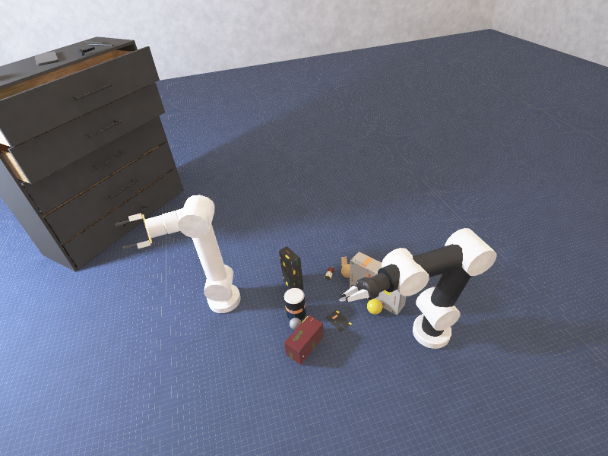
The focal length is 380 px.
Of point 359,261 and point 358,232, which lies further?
point 358,232

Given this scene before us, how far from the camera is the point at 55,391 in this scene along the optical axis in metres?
1.247

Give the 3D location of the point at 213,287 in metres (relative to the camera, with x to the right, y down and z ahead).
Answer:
(-0.330, 0.217, 1.364)

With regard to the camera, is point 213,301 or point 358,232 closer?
point 213,301

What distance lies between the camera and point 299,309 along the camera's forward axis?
4.445 feet

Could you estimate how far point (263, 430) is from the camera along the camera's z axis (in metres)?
1.109

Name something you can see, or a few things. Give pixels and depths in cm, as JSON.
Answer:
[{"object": "ball", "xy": [375, 306], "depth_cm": 136.3}, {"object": "can", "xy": [295, 303], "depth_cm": 132.7}, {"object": "box", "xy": [291, 268], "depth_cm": 141.6}]

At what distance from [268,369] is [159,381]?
36.6 centimetres

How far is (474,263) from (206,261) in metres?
0.852

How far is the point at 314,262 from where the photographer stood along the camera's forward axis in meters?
1.624

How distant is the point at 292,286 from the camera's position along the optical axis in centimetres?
149.8

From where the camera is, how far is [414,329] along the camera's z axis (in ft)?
4.268

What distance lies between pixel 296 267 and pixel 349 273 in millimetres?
231

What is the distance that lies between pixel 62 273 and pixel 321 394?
127.4 cm

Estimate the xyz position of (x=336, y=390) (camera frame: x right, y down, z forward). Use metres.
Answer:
(0.102, 0.514, 1.188)

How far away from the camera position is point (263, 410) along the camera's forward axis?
3.785 ft

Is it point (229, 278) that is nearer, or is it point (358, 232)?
point (229, 278)

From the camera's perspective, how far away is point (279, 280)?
61.30 inches
